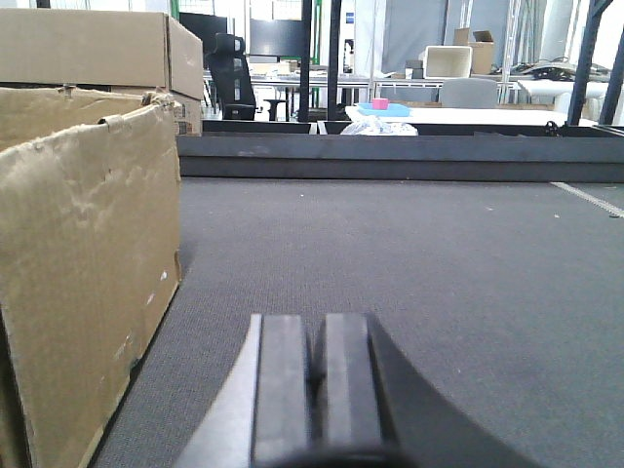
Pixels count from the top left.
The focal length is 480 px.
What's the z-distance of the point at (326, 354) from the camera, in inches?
~3.7 inches
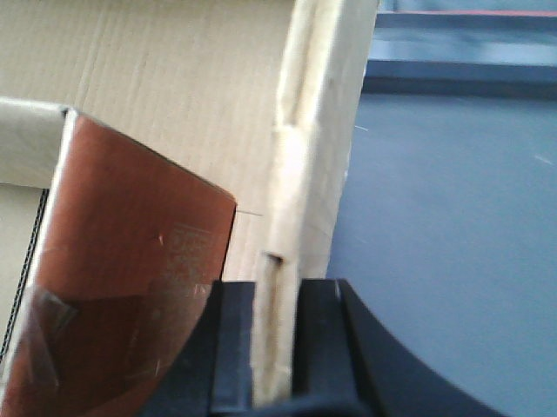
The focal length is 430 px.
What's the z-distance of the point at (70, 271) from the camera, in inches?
~4.9 inches
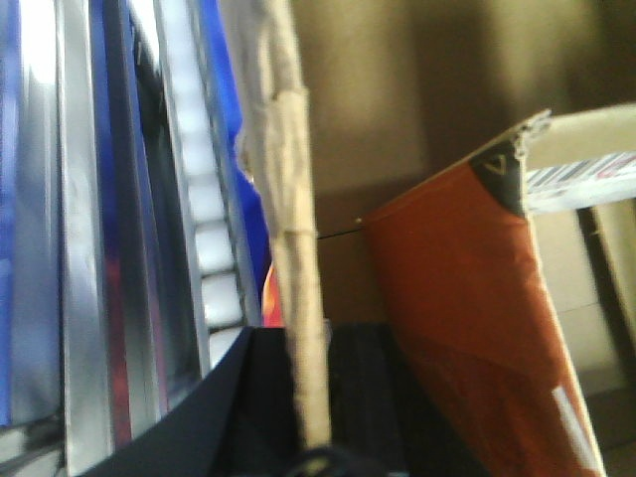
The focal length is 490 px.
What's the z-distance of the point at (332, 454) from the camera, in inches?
~2.6 inches
